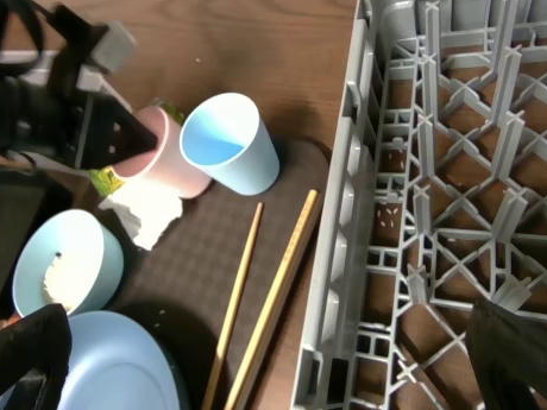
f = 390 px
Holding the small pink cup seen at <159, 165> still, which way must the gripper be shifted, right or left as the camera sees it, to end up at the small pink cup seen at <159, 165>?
Left.
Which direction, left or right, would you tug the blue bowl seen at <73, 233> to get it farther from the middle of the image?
Left.
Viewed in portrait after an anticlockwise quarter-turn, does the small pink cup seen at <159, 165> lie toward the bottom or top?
Bottom.
